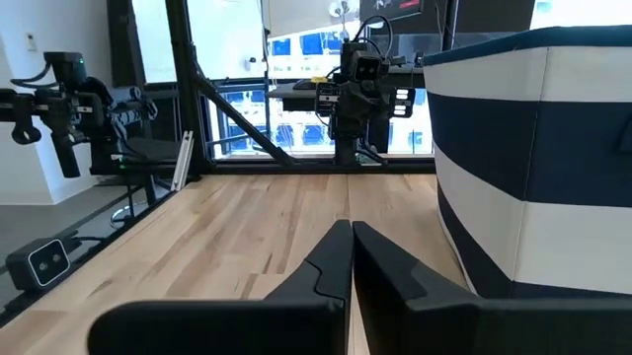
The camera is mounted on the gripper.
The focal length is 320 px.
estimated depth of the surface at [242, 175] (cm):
79.8
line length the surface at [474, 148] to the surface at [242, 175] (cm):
61.3
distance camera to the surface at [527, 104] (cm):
20.1
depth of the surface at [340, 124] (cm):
73.3
